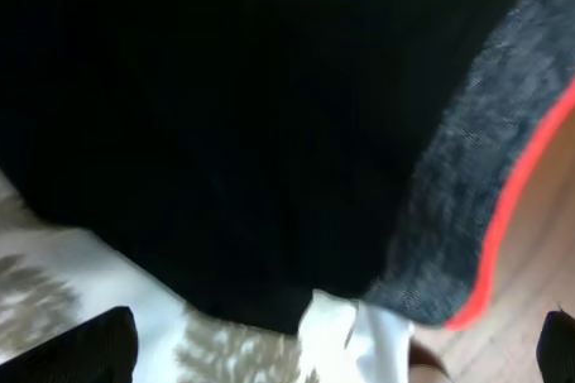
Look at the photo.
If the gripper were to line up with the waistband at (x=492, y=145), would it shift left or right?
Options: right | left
right
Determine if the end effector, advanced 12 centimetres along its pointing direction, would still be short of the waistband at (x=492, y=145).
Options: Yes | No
No
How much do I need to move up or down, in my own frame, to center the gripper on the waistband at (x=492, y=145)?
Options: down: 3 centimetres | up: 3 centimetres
up: 3 centimetres
